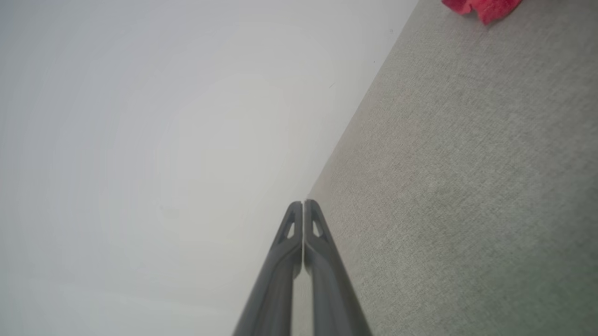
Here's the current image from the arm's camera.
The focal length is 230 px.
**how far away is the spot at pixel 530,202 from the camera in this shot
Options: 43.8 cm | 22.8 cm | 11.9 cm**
11.9 cm

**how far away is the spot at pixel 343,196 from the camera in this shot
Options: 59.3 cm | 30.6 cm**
30.6 cm

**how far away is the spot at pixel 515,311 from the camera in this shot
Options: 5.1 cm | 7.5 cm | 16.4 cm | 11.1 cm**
11.1 cm

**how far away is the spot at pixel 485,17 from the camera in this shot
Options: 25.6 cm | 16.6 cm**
16.6 cm

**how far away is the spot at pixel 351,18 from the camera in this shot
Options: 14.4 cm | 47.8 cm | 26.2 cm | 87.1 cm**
47.8 cm

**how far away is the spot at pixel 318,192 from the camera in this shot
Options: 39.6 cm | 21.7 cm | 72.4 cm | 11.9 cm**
39.6 cm

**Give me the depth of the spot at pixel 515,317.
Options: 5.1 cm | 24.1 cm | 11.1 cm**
11.1 cm

